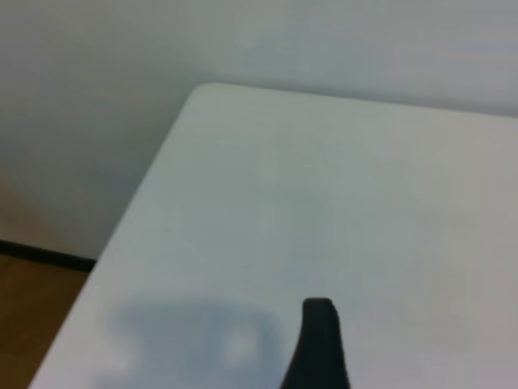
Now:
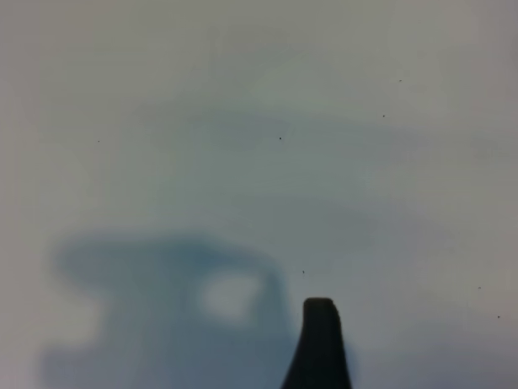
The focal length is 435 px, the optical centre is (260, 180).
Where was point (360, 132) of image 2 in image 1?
[411, 328]
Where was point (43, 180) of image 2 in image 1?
[167, 346]
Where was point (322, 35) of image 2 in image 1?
[381, 237]
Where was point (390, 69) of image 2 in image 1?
[437, 272]
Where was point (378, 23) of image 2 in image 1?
[428, 230]
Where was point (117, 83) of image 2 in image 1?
[223, 269]
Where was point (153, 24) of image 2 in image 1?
[252, 221]
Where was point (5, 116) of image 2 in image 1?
[144, 291]
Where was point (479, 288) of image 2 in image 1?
out of view
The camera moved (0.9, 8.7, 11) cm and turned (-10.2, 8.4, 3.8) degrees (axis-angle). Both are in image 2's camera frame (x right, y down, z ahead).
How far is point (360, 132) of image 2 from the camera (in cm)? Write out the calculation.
In image 1: (411, 328)
Lens distortion: small
With the camera's turn undone = (411, 328) rotated by (10.2, -8.4, -3.8) degrees = (344, 234)
Parallax in y = 234 − 132 = 102 px
Pixels from centre = 234 − 180 = 54 px
Depth = (focal length × move down − pixels from centre × move ahead) ÷ parallax = (435 × 8.7 − 54 × 11) ÷ 102 = (3784.5 − 594) ÷ 102 = 3190.5 ÷ 102 = 31.3 cm
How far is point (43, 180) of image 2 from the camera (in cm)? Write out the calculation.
In image 1: (167, 346)
Lens distortion: small
With the camera's turn undone = (167, 346) rotated by (10.2, -8.4, -3.8) degrees = (113, 275)
Parallax in y = 275 − 180 = 95 px
Pixels from centre = 275 − 180 = 95 px
Depth = (focal length × move down − pixels from centre × move ahead) ÷ parallax = (435 × 8.7 − 95 × 11) ÷ 95 = (3784.5 − 1045) ÷ 95 = 2739.5 ÷ 95 = 28.8 cm
